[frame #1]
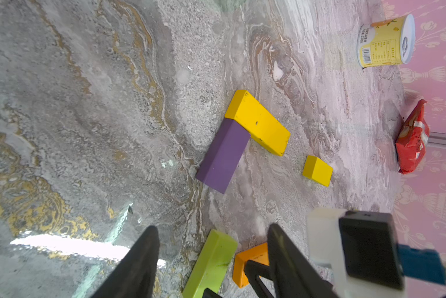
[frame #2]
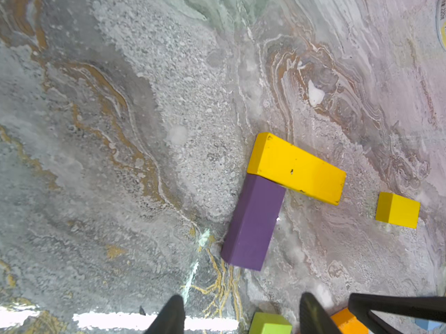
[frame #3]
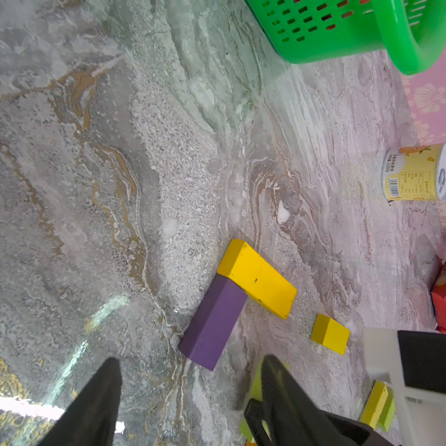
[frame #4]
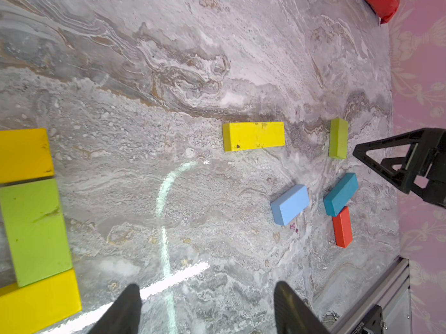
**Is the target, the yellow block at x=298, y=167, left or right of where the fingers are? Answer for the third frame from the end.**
right

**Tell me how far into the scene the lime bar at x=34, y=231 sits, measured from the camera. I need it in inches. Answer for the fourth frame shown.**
5.5

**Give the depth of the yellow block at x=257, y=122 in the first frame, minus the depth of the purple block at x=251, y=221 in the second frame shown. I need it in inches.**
1.6

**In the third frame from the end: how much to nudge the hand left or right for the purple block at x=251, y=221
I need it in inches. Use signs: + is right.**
0.3

